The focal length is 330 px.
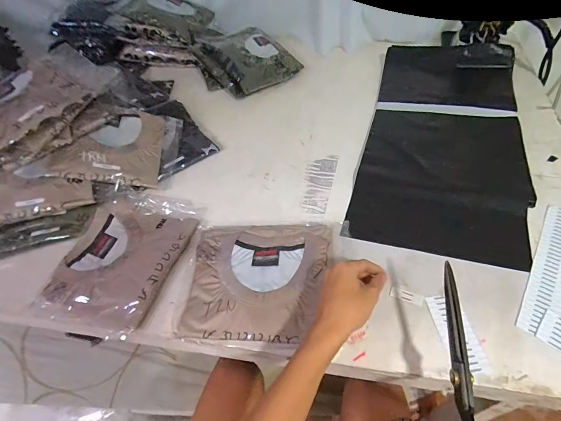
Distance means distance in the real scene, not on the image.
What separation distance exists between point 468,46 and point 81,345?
3.597 ft

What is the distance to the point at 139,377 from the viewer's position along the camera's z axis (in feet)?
2.438

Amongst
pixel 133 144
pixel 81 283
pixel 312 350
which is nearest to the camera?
pixel 312 350

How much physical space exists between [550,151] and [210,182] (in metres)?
0.636

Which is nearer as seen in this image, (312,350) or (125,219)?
(312,350)

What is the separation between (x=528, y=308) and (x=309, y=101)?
583mm

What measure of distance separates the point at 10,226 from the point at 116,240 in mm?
180

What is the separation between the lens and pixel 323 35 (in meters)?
0.897

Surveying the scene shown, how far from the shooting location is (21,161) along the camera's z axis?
0.591m

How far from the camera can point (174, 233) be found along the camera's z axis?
1.867 feet

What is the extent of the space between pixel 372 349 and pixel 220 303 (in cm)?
21.2

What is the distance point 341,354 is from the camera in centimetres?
42.3

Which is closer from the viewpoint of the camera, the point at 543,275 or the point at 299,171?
the point at 543,275

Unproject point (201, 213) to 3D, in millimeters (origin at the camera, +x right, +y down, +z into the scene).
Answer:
(-137, 5, 591)

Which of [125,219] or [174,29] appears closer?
[125,219]

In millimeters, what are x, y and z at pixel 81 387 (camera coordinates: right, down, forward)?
(-422, 377, 731)

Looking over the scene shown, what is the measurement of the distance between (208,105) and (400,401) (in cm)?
71.6

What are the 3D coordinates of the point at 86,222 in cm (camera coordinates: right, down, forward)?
(-33.5, 2.0, 59.5)

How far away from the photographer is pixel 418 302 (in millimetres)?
455

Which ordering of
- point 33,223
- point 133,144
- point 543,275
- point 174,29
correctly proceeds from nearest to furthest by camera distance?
point 543,275 → point 33,223 → point 133,144 → point 174,29

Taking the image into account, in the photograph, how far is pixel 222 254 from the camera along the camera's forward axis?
52.9cm

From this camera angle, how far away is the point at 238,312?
0.454m

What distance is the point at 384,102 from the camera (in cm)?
73.3
